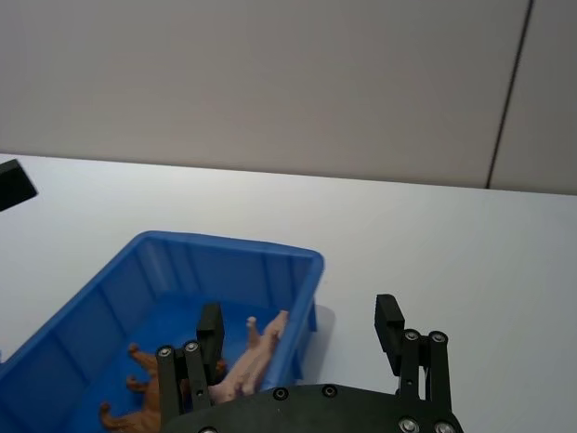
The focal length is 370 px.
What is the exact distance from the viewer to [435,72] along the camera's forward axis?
43.0cm

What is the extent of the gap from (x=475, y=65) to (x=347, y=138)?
0.577 feet

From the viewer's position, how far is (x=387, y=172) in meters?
0.521

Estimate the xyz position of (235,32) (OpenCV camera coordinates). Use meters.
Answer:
(-0.069, -0.242, 0.476)

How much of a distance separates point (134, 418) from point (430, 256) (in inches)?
12.00

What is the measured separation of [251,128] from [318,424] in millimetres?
489

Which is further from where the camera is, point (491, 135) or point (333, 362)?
point (491, 135)

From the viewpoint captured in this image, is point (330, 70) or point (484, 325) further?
point (330, 70)

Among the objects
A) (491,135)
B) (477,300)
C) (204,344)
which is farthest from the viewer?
(491,135)

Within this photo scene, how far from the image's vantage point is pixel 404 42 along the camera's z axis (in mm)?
422

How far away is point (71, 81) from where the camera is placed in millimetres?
596

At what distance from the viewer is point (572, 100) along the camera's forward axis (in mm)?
401

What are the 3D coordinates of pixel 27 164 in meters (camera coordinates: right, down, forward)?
(-0.484, -0.098, 0.672)

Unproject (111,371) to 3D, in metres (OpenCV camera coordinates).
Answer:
(-0.146, 0.128, 0.301)

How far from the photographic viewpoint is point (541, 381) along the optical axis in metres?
0.267

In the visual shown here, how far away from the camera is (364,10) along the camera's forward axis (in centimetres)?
41.7

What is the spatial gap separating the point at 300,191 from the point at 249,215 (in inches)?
3.30

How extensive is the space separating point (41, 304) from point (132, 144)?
0.334 metres

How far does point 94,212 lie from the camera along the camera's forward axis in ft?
1.704

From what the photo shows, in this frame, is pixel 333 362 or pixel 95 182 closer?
pixel 333 362

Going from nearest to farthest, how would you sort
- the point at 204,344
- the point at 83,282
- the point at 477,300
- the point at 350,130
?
the point at 204,344, the point at 477,300, the point at 83,282, the point at 350,130

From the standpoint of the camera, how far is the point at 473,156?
0.470m

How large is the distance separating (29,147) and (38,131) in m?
0.059
